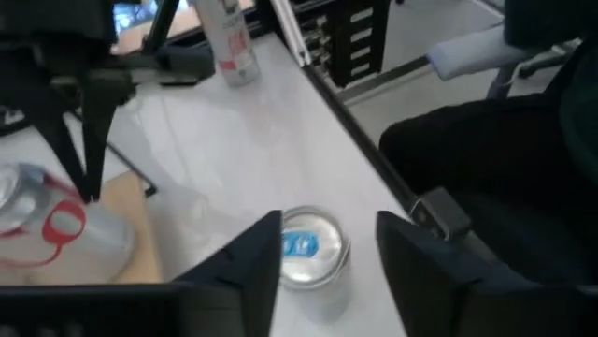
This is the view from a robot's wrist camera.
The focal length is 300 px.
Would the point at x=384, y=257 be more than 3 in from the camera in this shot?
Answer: yes
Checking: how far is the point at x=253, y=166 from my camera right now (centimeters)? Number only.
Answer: 40.7
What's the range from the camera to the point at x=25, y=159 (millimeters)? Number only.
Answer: 449
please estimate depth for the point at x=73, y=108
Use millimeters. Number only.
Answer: 196
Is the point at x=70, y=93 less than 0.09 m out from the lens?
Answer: no
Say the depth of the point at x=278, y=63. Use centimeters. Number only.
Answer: 52.1
